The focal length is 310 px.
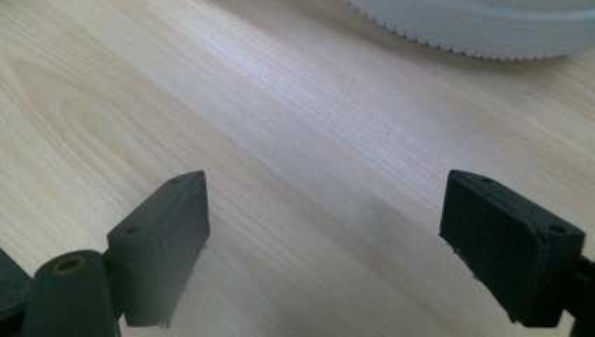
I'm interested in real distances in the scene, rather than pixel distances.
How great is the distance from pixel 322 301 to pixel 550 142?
4.87 inches

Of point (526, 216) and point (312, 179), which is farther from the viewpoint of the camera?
point (312, 179)

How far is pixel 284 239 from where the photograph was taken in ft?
0.450

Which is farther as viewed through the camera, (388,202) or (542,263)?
(388,202)

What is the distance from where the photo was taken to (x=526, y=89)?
5.47 inches

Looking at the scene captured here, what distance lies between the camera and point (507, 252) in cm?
7.1

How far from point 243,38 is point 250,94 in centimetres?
3.0

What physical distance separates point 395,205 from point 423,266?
28mm

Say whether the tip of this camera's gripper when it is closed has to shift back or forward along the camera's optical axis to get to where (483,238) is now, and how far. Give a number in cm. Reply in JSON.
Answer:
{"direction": "back", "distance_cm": 3.4}

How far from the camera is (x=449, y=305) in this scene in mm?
128

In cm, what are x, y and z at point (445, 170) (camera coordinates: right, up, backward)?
(6.7, -0.1, -13.7)

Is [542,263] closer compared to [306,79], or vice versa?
[542,263]

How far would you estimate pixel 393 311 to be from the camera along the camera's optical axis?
0.426 ft

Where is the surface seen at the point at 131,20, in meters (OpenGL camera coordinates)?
(-0.087, 0.078, -0.159)

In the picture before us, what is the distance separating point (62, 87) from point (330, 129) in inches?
5.47

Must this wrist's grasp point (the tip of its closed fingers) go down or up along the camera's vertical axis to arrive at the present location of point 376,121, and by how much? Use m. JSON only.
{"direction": "up", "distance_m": 0.030}

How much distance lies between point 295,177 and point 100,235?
0.316 feet

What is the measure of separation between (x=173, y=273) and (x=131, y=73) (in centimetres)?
12.2

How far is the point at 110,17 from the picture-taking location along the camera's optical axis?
0.160 metres

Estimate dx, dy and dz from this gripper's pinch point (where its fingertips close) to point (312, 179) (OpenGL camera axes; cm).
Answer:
(-0.2, 0.4, -2.8)

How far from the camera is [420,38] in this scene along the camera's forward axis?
14.2 cm

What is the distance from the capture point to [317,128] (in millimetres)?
143

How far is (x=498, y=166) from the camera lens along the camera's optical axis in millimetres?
135

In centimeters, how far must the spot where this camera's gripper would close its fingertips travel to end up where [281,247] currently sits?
4.0

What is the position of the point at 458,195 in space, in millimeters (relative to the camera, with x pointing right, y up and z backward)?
(47, -8, -88)
